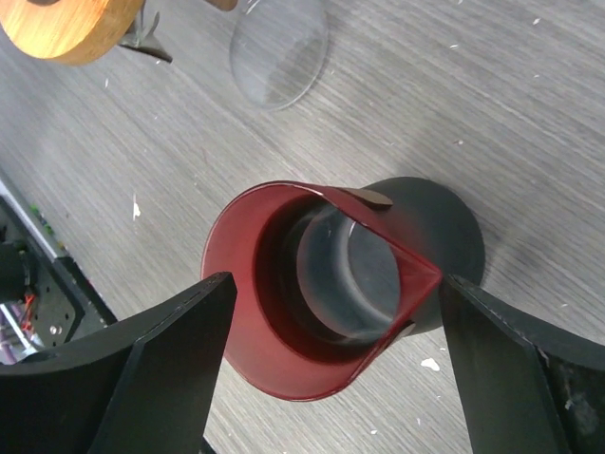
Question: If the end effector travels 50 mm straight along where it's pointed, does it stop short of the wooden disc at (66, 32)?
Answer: yes

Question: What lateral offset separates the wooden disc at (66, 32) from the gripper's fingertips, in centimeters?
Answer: left by 10.2 cm

